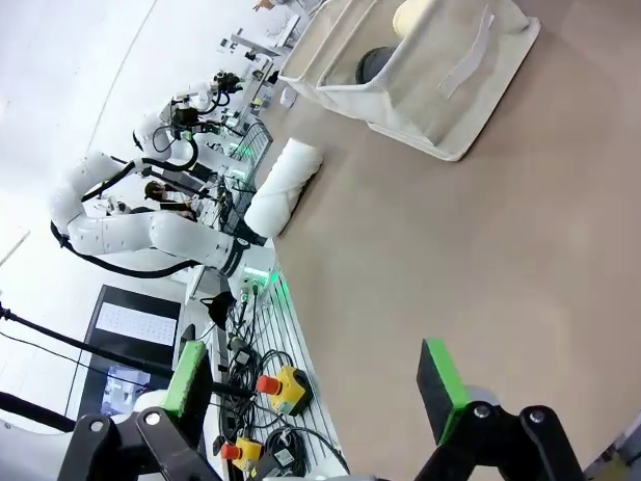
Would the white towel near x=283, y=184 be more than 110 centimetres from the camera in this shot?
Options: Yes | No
No
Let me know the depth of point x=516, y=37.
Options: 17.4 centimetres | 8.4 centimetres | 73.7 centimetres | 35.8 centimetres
35.8 centimetres
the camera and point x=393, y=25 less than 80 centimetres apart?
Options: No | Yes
Yes
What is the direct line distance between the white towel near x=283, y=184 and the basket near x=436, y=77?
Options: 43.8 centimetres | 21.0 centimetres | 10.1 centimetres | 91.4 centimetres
43.8 centimetres
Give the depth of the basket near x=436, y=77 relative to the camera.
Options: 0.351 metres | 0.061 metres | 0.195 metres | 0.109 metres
0.351 metres
